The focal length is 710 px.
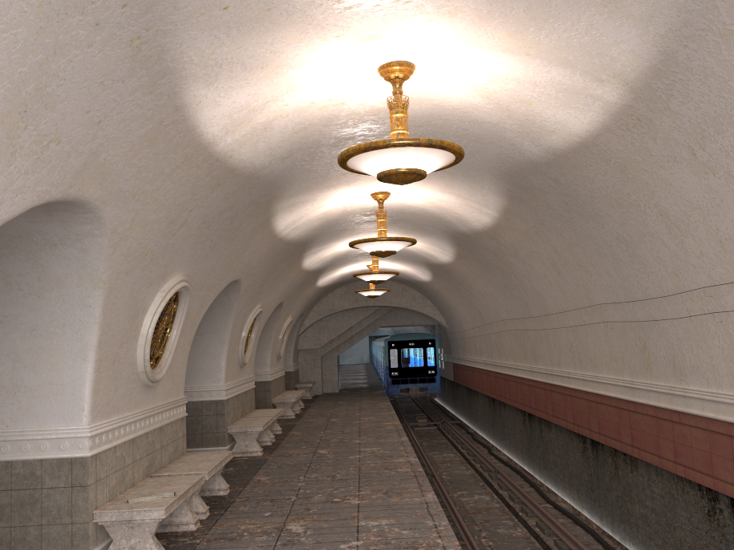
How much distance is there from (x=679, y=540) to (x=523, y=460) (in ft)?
24.7

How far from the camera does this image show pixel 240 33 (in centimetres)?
442

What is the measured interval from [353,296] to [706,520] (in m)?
18.3

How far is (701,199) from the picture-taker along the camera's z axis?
553 centimetres

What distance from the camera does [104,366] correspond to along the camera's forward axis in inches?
249

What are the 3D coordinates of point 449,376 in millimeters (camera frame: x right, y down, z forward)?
(3098, 3816, 26612)

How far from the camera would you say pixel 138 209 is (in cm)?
569

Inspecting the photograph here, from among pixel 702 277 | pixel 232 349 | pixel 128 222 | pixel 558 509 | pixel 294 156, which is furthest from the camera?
pixel 232 349

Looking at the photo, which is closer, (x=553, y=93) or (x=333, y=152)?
(x=553, y=93)

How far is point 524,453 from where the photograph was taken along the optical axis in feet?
49.1

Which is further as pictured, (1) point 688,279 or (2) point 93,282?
(1) point 688,279

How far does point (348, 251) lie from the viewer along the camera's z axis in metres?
16.4

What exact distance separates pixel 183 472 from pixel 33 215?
376 cm

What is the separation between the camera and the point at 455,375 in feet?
81.3

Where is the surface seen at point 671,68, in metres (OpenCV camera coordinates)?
(1.96, -1.33, 4.52)

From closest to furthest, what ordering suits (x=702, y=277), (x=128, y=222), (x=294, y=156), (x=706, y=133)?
(x=706, y=133)
(x=128, y=222)
(x=702, y=277)
(x=294, y=156)

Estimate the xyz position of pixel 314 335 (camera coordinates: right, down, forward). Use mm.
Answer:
(-1891, 2181, 25509)

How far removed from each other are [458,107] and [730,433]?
151 inches

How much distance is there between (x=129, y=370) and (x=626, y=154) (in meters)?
5.07

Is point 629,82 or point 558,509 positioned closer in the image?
point 629,82

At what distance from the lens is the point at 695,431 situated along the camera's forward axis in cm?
692

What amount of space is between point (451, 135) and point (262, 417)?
791 centimetres

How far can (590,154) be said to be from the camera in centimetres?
639
